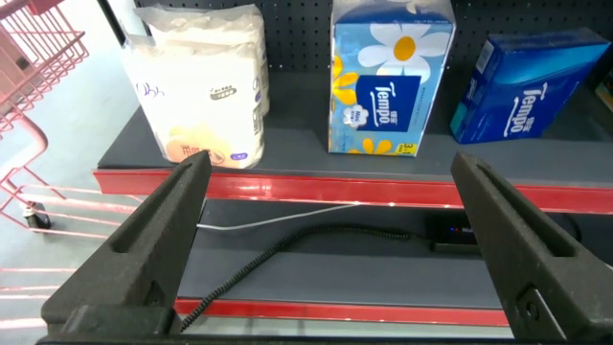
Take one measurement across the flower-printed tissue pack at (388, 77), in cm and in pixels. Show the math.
True span ~ 13.1 cm
Edge pixels: (331, 76), (439, 78)
Span in pixels = sqrt((439 - 331)**2 + (78 - 76)**2) = 108 px
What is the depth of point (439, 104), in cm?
56.5
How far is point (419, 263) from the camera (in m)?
0.788
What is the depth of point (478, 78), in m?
0.439
